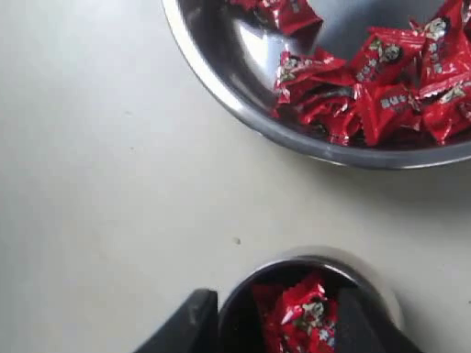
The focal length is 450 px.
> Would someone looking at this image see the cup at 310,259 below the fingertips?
No.
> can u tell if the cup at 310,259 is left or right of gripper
With respect to the fingers, the cup at 310,259 is located on the right.
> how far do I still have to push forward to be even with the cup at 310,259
The remaining forward travel before the fingers are even with the cup at 310,259 is 40 millimeters.
